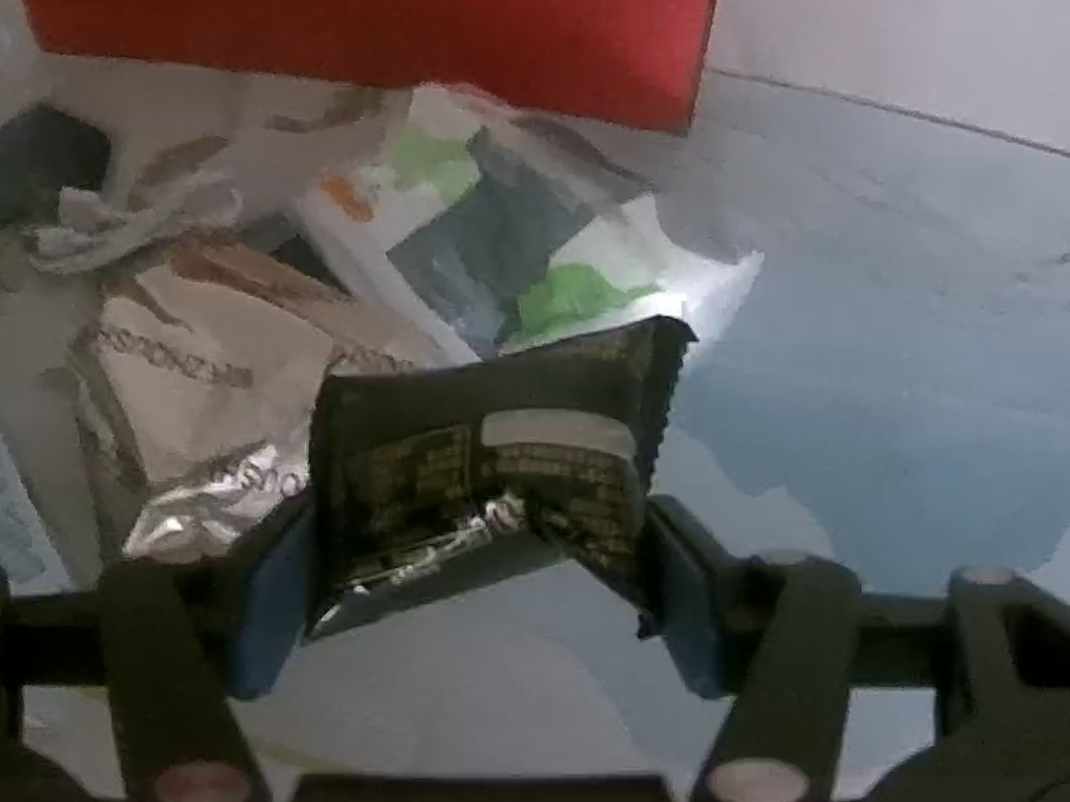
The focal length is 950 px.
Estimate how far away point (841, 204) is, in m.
0.32
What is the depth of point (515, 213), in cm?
25.3
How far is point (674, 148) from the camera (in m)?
0.34
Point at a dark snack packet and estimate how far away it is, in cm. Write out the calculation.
Location: (459, 478)
Endpoints: (312, 494), (656, 459)
Span in pixels = sqrt((656 - 312)^2 + (494 - 459)^2) = 346 px
Real span ≈ 5.1 cm
Distance from the camera = focal length * real span / span in pixels = 950 * 5.1 / 346 = 14.0 cm
